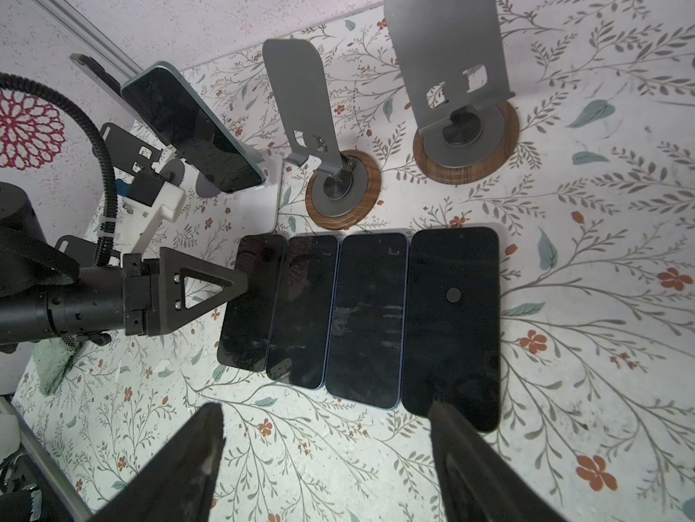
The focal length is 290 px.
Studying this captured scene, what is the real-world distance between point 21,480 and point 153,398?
28.7 cm

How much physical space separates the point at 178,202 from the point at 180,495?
280mm

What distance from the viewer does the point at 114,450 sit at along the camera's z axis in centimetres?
37.2

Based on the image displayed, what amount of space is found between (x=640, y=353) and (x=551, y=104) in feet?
0.646

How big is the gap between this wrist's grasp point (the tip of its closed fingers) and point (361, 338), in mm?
177

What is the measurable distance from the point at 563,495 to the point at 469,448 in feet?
0.617

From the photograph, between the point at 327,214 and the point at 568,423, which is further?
the point at 327,214

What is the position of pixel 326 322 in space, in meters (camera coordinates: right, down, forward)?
(-0.022, 0.056, 0.288)

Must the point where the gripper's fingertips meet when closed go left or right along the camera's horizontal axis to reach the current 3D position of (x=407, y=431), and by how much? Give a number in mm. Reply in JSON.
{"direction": "right", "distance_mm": 55}

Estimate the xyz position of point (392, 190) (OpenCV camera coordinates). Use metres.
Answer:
(0.046, -0.070, 0.310)

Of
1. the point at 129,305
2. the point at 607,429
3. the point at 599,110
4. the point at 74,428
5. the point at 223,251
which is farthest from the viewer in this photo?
the point at 74,428

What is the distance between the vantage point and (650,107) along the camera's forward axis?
238 millimetres

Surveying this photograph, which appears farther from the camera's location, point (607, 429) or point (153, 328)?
point (153, 328)

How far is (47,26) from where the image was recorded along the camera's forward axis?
54.8cm

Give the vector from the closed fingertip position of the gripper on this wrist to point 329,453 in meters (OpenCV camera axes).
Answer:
(-0.010, 0.111, 0.166)

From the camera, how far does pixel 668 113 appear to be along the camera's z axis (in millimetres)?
232

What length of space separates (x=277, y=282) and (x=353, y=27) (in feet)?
1.174

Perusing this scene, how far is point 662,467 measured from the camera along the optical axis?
186mm

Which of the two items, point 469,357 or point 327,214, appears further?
point 327,214

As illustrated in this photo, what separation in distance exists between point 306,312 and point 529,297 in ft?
0.640

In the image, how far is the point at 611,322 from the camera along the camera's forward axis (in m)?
0.212

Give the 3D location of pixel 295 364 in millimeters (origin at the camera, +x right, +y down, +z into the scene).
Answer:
(-53, 96, 290)

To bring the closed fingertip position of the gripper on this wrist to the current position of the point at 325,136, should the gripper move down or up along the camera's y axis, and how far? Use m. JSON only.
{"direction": "up", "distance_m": 0.150}

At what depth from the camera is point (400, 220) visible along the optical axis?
0.296 m

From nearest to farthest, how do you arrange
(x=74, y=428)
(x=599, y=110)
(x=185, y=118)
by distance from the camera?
1. (x=599, y=110)
2. (x=185, y=118)
3. (x=74, y=428)

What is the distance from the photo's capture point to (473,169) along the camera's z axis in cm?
27.3

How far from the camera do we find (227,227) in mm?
404
